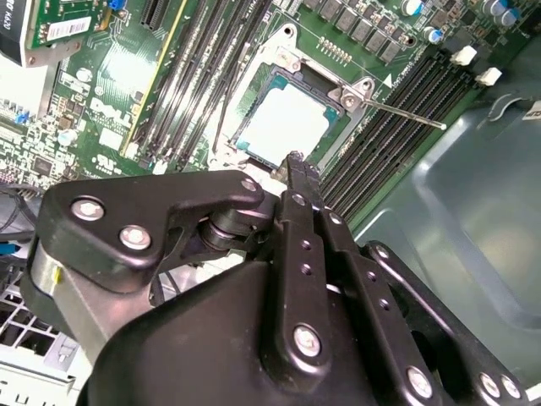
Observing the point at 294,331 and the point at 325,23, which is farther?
the point at 325,23

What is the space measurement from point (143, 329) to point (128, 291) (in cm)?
1.5

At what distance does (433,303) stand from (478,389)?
3.0 centimetres

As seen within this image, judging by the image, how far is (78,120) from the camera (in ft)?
0.707

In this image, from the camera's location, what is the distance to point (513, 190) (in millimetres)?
162

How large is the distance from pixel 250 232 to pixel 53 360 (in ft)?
0.702

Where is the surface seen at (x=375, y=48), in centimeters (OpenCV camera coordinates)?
(5.9, -8.4, 18.4)

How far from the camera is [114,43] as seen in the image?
7.48 inches

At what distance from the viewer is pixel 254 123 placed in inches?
8.15

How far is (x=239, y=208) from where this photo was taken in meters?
0.107

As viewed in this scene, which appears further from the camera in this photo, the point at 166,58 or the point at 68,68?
the point at 68,68

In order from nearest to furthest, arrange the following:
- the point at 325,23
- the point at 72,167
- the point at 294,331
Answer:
the point at 294,331 < the point at 325,23 < the point at 72,167

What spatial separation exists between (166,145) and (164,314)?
17.4 centimetres

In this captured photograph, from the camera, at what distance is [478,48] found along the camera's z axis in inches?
7.21

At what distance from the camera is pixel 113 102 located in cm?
20.9

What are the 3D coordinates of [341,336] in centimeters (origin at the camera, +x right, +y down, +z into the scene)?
(1.7, 3.1, 7.7)

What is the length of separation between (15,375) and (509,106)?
0.360 meters

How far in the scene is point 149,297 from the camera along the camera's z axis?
2.83 inches

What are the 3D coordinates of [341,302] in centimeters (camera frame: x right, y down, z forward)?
(1.9, 2.7, 8.9)

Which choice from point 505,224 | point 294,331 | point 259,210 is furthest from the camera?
point 505,224

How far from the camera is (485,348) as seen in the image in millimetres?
91

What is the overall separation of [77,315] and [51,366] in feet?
0.721

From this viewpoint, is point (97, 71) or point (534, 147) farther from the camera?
point (97, 71)
